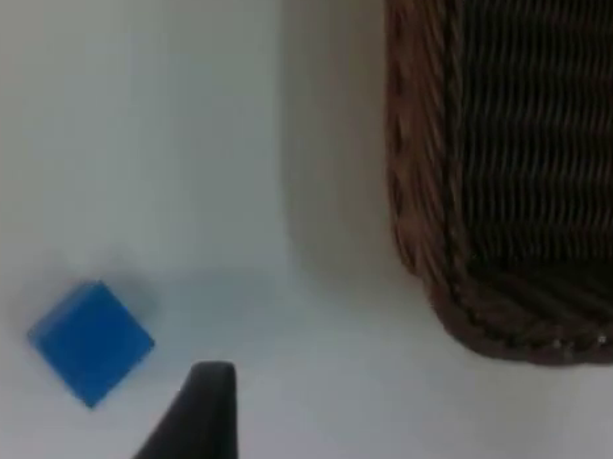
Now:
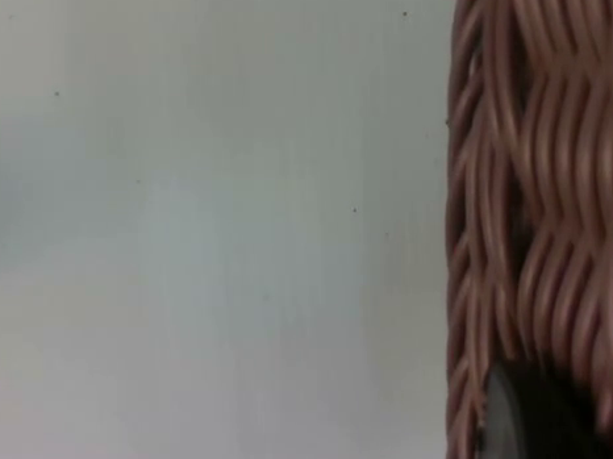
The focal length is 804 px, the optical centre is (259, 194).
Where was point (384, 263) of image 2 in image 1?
[532, 388]
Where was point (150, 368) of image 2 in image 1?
[371, 445]
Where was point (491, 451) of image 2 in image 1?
on the gripper
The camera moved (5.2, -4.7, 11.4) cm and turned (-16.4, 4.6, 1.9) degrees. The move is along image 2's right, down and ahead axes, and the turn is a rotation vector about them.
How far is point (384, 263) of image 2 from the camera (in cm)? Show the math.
Match in image 1: (532, 388)
Lens distortion: small
With the camera's turn undone = (532, 388) rotated by (16.4, -4.6, -1.9) degrees = (458, 145)
Shift in y = 145 - 263 = -118 px
Pixels from centre = 145 - 194 = -49 px
Depth = (focal length * move down - pixels from centre * move ahead) / shift = (804 * (-4.7) - (-49) * 11.4) / (-118) = (-3778.8 - (-558.6)) / (-118) = -3220.2 / (-118) = 27.3 cm
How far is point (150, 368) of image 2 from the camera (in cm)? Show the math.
Match in image 1: (371, 445)
Lens distortion: small
With the camera's turn undone = (371, 445) rotated by (16.4, -4.6, -1.9) degrees = (306, 204)
Shift in y = 204 - 368 = -164 px
Pixels from centre = 204 - 194 = 10 px
Depth = (focal length * move down - pixels from centre * move ahead) / shift = (804 * (-4.7) - 10 * 11.4) / (-164) = (-3778.8 - 114) / (-164) = -3892.8 / (-164) = 23.7 cm
